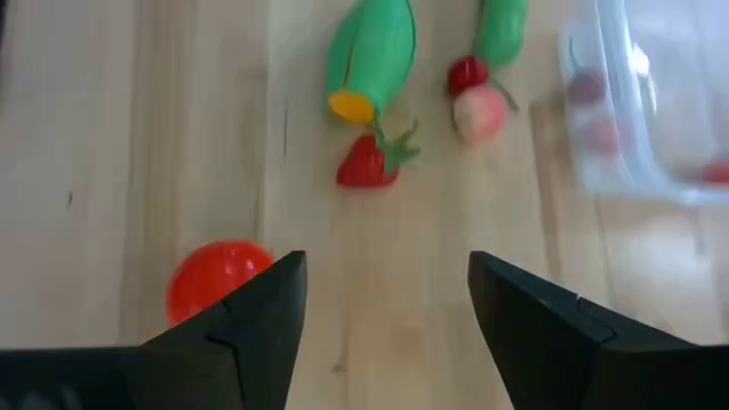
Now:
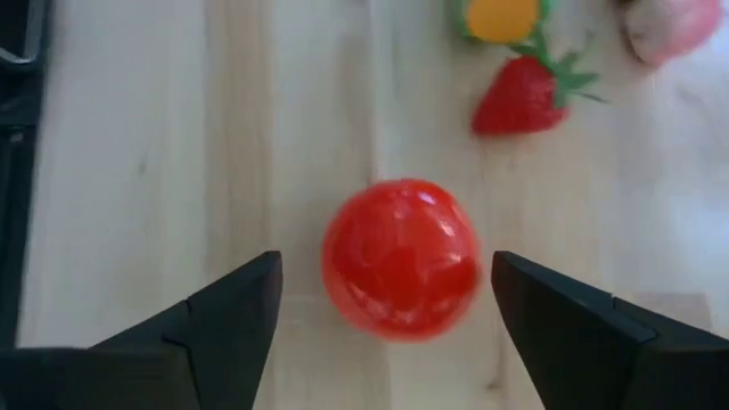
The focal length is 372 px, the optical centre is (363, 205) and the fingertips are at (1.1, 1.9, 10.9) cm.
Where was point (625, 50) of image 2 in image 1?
[452, 130]
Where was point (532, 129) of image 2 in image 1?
[375, 185]
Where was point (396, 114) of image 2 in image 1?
[281, 168]
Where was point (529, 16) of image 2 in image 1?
[371, 108]
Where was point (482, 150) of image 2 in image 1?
[343, 197]
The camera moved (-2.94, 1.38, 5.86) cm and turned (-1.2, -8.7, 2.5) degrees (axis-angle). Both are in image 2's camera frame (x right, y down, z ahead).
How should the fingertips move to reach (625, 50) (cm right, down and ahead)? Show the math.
Match in image 1: (452, 130)
Lens distortion: small
Without the rotation = (452, 130) rotated by (1.2, 8.7, -2.5) degrees = (511, 113)
Shift in x = 511 - 625 = -114 px
Pixels from centre = 511 - 363 = 148 px
Depth = (focal length * move right - pixels from centre * move ahead) / shift = (372 * (-2.94) - 148 * 5.86) / (-114) = (-1093.68 - 867.28) / (-114) = -1960.96 / (-114) = 17.2 cm
Right of the camera: about 12.3 cm
Down from the camera: about -7.3 cm
From the fingertips = (right, down, depth) - fingertips = (12.3, -7.3, 17.2) - (1.1, 1.9, 10.9) = (11.2, -9.2, 6.3) cm
Between the fingers? no
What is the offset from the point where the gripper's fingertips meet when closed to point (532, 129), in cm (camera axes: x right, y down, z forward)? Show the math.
Match in image 1: (375, 185)
Lens distortion: small
Without the rotation = (375, 185) rotated by (1.2, 8.7, -2.5) degrees = (431, 175)
Shift in x = 431 - 532 = -101 px
Pixels from centre = 431 - 363 = 68 px
Depth = (focal length * move right - pixels from centre * move ahead) / shift = (372 * (-2.94) - 68 * 5.86) / (-101) = (-1093.68 - 398.48) / (-101) = -1492.16 / (-101) = 14.8 cm
Right of the camera = (x - centre x) * depth / focal length = (532 - 363) * 14.8 / 372 = 6.7 cm
Down from the camera = (y - centre y) * depth / focal length = (129 - 205) * 14.8 / 372 = -3.0 cm
From the fingertips = (right, down, depth) - fingertips = (6.7, -3.0, 14.8) - (1.1, 1.9, 10.9) = (5.6, -4.9, 3.9) cm
Between the fingers? no
